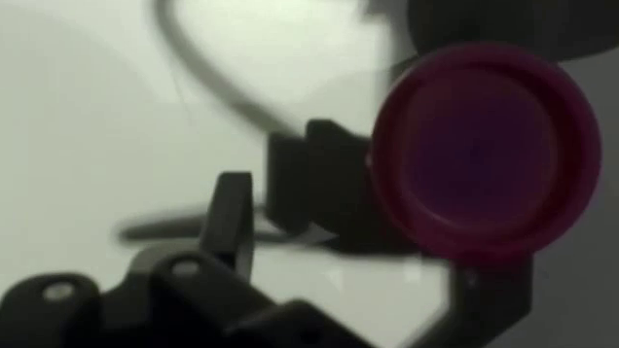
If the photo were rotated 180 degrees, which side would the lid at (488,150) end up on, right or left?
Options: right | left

left

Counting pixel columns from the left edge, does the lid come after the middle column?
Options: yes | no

yes

